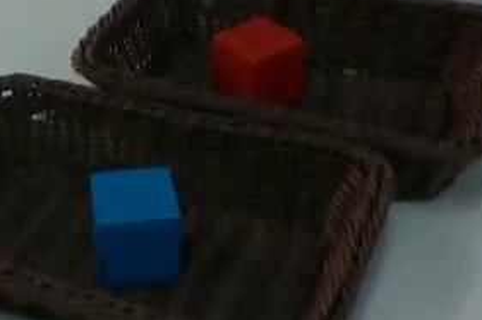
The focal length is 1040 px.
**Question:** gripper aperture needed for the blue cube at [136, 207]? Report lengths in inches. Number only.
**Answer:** 1.9

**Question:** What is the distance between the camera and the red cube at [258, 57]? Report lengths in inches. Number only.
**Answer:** 28.4

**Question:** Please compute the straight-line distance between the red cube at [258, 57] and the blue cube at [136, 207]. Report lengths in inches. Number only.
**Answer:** 6.9

